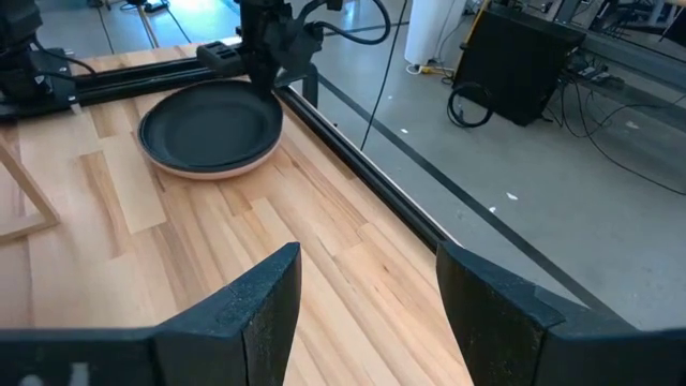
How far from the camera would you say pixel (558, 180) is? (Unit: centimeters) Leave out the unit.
197.0
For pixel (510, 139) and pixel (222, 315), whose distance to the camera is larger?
pixel (510, 139)
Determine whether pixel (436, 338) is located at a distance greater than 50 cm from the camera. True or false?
False
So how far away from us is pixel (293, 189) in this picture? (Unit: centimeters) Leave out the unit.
47.8
